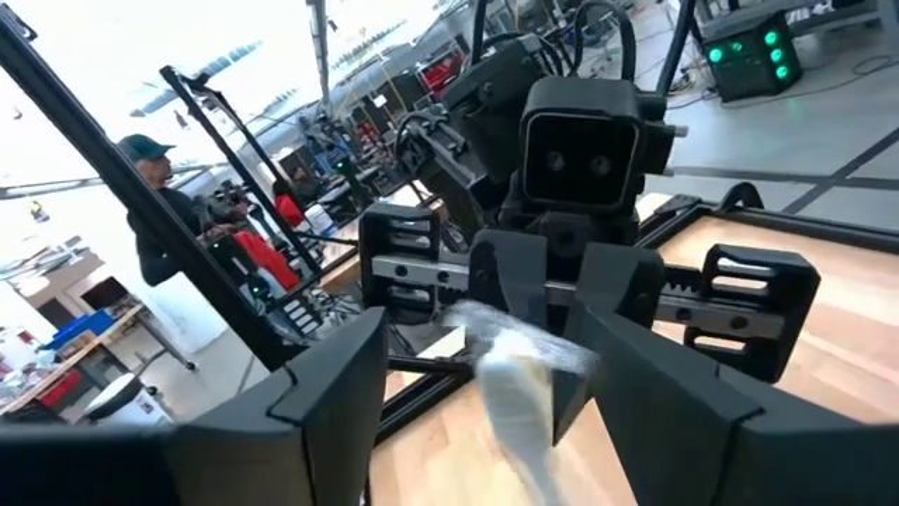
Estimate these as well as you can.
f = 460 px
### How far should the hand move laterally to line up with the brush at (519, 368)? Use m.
0.005 metres right

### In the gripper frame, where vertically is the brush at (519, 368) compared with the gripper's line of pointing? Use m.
0.005 metres down

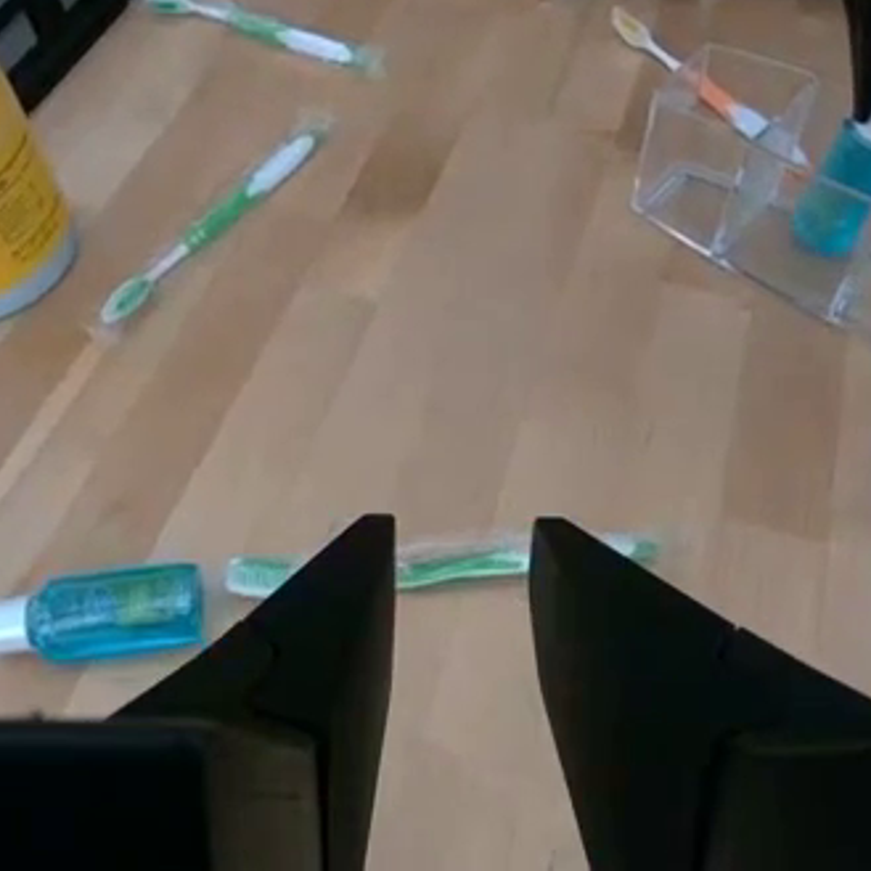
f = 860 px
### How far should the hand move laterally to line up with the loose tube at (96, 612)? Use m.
0.127 metres left

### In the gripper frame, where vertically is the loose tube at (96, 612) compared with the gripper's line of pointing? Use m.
0.146 metres down

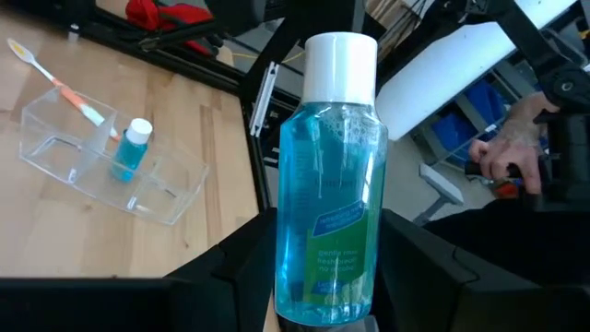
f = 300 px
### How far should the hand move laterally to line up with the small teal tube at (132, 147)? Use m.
0.202 metres left

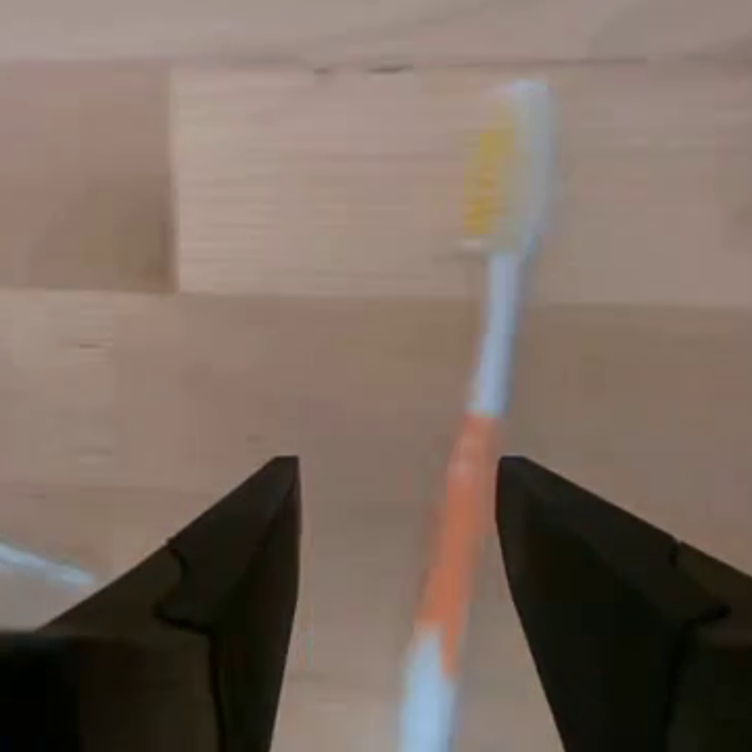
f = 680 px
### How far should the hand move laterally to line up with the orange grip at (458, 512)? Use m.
0.015 metres right

